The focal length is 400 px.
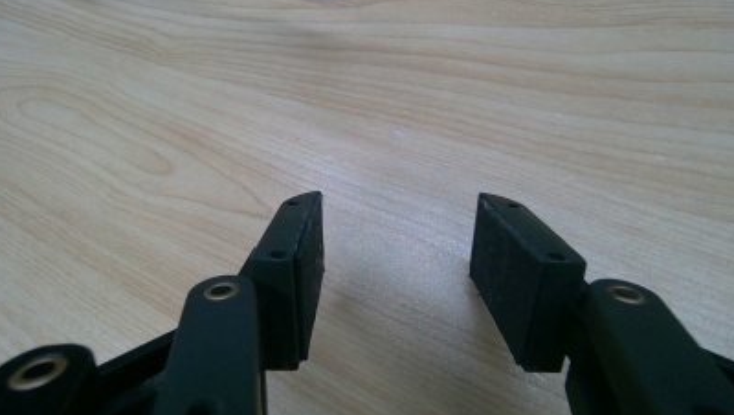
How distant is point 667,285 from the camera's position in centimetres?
10.3

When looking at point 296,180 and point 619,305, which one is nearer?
point 619,305

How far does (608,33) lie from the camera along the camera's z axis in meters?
0.156

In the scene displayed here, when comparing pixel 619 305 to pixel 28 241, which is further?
pixel 28 241

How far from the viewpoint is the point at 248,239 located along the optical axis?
0.421 feet

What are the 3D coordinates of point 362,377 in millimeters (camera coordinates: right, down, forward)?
(-1, 43, 101)

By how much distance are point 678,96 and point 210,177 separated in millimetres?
165

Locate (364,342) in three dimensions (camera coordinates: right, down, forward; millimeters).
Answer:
(-1, 36, 106)

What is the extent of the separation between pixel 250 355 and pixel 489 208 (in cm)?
5.9

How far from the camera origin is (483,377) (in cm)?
9.7

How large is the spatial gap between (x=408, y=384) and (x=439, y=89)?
0.347ft

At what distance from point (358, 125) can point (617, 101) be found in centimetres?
9.0

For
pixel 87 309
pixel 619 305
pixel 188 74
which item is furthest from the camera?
pixel 188 74

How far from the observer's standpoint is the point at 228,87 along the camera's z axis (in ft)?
0.560

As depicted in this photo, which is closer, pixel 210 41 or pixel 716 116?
pixel 716 116

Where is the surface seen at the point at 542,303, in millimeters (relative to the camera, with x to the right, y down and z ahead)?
(31, 17, 70)

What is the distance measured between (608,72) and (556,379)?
112mm

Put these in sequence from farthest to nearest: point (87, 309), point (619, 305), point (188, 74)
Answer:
1. point (188, 74)
2. point (87, 309)
3. point (619, 305)

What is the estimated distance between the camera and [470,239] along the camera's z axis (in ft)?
0.386

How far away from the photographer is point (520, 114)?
14.0 cm

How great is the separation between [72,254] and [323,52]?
123 millimetres

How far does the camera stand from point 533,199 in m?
0.122

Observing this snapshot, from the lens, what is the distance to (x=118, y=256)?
132 millimetres
